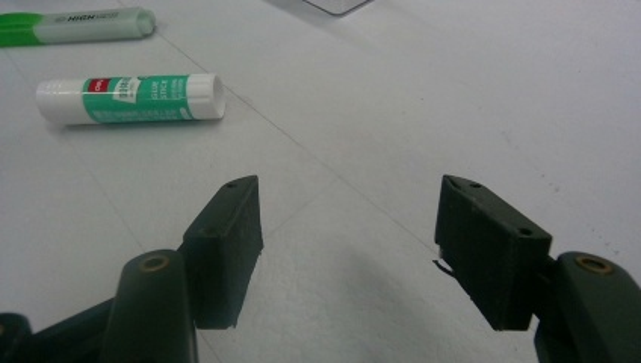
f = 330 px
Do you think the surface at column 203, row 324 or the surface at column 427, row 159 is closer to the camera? surface at column 203, row 324
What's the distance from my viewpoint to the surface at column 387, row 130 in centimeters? 18.6
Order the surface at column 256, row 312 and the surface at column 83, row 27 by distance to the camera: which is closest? surface at column 256, row 312
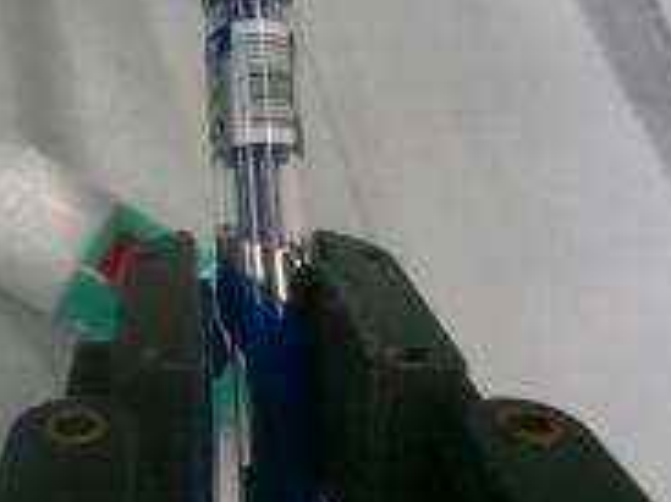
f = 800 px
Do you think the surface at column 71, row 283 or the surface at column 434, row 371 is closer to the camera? surface at column 434, row 371
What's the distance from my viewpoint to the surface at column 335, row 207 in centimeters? 18.4
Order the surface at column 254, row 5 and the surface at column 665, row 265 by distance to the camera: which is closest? surface at column 254, row 5
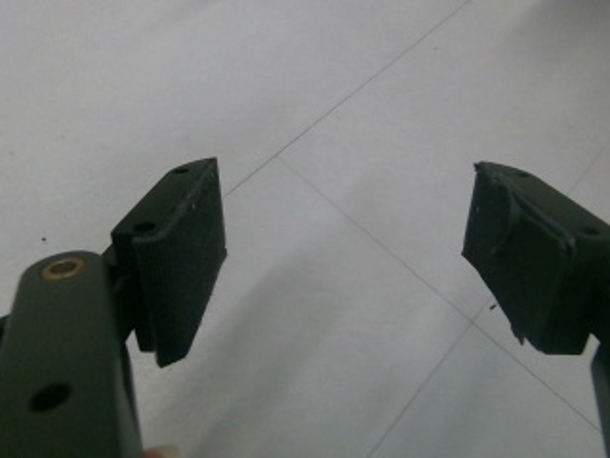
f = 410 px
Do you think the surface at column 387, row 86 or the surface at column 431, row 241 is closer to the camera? surface at column 431, row 241
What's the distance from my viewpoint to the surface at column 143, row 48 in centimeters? 18.0
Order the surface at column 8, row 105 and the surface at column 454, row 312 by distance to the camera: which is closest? surface at column 454, row 312
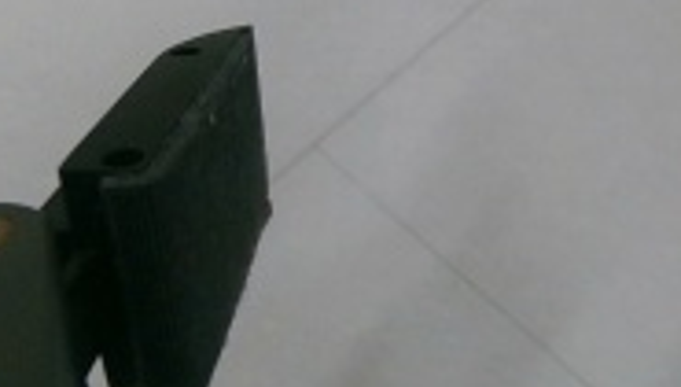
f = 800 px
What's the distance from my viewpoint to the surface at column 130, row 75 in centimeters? 18.4
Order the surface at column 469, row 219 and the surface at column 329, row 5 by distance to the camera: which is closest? surface at column 469, row 219
